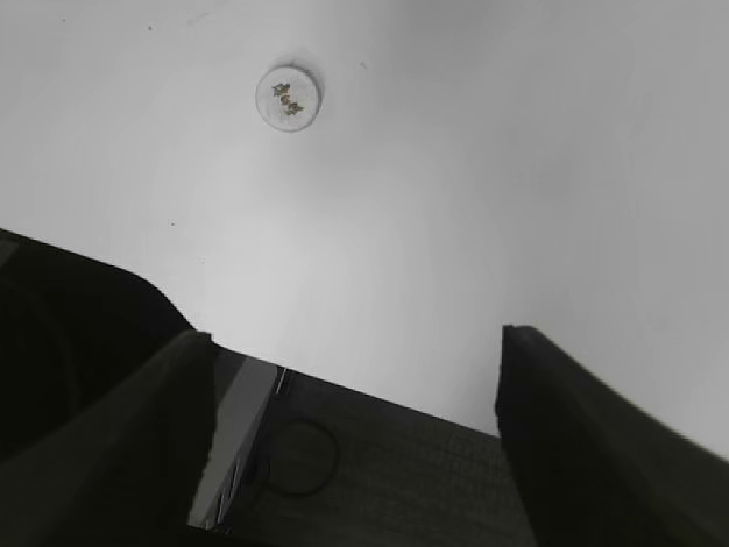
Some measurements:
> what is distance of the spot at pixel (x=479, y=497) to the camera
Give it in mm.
approximately 1224 mm
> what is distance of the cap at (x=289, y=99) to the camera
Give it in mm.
approximately 258 mm
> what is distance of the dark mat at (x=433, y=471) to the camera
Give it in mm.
approximately 1206 mm
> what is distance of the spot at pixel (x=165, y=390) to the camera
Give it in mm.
approximately 93 mm
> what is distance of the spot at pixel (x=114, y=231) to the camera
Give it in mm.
approximately 286 mm
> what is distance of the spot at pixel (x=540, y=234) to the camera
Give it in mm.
approximately 285 mm
